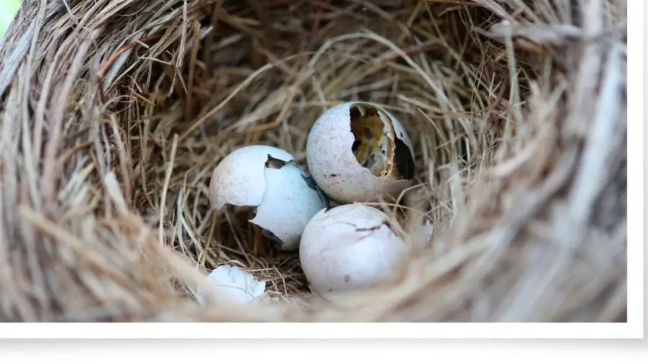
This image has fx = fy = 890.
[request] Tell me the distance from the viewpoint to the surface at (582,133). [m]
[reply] 0.127 metres
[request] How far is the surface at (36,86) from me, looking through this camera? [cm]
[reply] 14.0 centimetres
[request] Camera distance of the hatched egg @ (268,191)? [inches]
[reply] 5.9 inches
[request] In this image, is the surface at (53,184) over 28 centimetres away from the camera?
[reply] no
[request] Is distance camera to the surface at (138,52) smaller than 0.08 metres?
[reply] no
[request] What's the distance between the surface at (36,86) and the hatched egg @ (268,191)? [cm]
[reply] 4.1 centimetres
